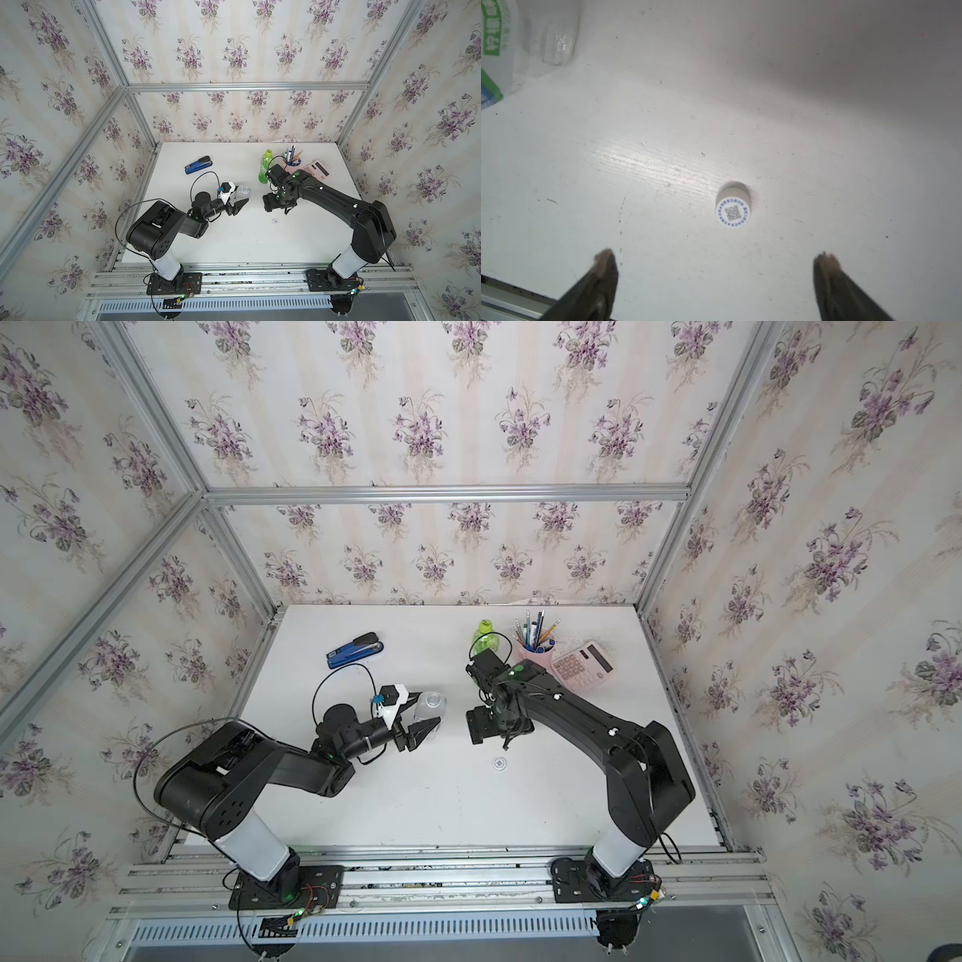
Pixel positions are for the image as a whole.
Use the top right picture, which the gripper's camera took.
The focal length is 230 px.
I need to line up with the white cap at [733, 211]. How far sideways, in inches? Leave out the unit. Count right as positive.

0.7

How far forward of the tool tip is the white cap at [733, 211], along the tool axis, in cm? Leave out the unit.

8.0

